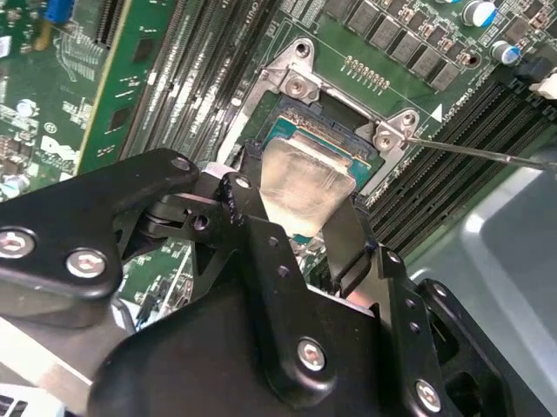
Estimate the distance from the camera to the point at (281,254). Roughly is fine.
Approx. 8 cm.
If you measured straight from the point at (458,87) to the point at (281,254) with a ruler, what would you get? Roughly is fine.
Approx. 11 cm.
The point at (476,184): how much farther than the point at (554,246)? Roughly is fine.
Approx. 3 cm.
